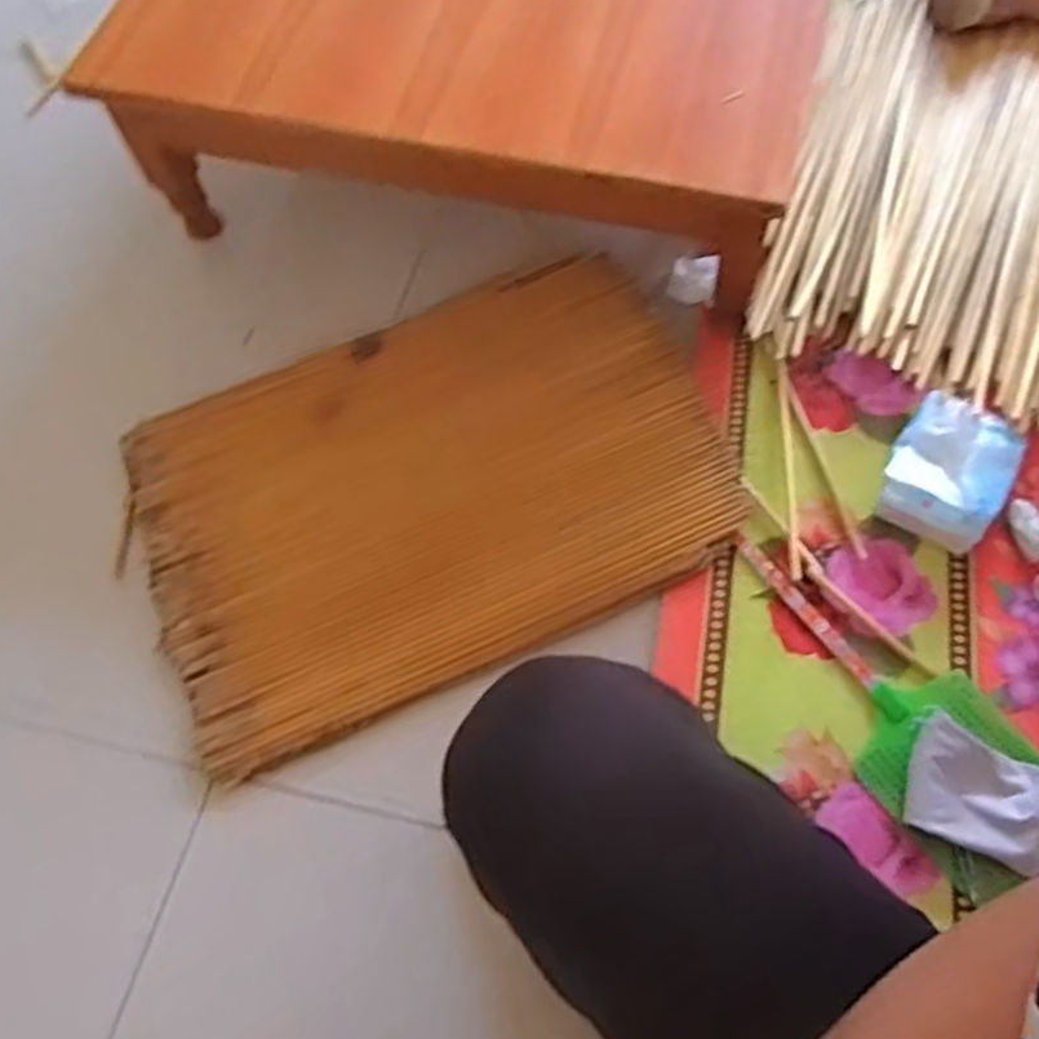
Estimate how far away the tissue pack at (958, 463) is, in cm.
96.4
